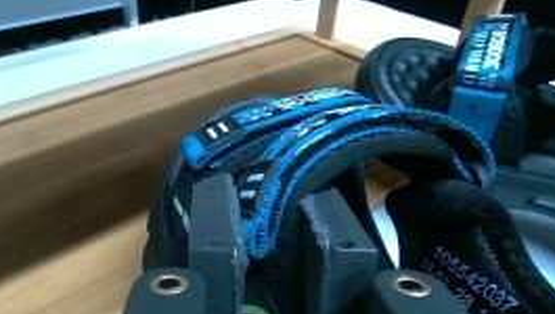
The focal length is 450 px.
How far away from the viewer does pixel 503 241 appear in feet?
0.31

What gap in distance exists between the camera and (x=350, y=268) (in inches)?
3.00

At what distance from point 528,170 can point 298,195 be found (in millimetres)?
142

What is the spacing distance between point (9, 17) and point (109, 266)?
1.89 m

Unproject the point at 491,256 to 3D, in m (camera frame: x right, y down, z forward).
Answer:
(0.042, 0.020, 0.094)

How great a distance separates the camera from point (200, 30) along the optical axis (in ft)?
1.60

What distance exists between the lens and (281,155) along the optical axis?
0.10 m

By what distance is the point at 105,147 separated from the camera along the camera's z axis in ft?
0.91

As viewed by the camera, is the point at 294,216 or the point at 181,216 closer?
the point at 294,216

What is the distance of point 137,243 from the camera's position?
0.697ft

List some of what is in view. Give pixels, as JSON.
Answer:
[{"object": "blue strap", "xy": [321, 128]}]

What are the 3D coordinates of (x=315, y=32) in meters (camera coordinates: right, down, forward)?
(0.035, -0.123, 0.465)

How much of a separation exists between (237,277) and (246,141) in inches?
2.61

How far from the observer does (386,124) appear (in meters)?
0.10

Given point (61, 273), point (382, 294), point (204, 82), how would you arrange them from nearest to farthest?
1. point (382, 294)
2. point (61, 273)
3. point (204, 82)

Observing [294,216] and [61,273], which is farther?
[61,273]

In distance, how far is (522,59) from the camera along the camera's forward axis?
190 millimetres

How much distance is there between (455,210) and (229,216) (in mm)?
47
